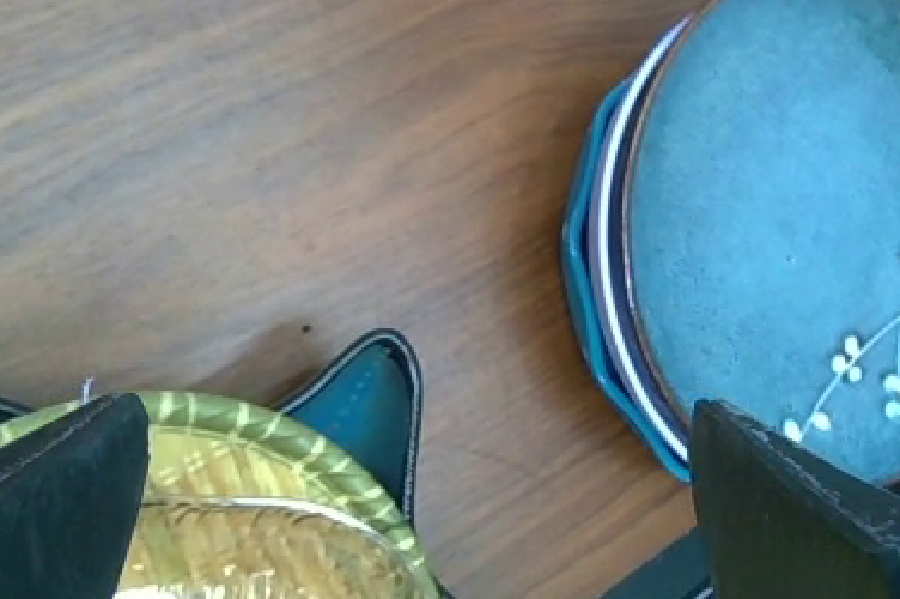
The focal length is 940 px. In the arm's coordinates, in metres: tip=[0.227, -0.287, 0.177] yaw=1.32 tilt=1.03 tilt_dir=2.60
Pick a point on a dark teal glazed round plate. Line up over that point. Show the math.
Dark teal glazed round plate: pixel (826, 188)
Where the gripper would land: (239, 403)
Gap right in the image ≈ 0.240 m
Gap up in the image ≈ 0.086 m
Image right, in the arm's axes = (cos(yaw), sin(yaw)) = (cos(1.32), sin(1.32)) = (0.248, 0.969)
Image up, in the arm's axes = (-sin(yaw), cos(yaw)) = (-0.969, 0.248)
Move = gap right × image right + gap up × image up = 0.240 × (0.248, 0.969) + 0.086 × (-0.969, 0.248) = (-0.024, 0.254) m
New position = tip + move = (0.227, -0.287) + (-0.024, 0.254) = (0.203, -0.033) m
Length of the move = √((-0.024)² + 0.254²) = 0.255 m
Already lined up (within 0.02 m)? 0.255 ≥ 0.02, so no
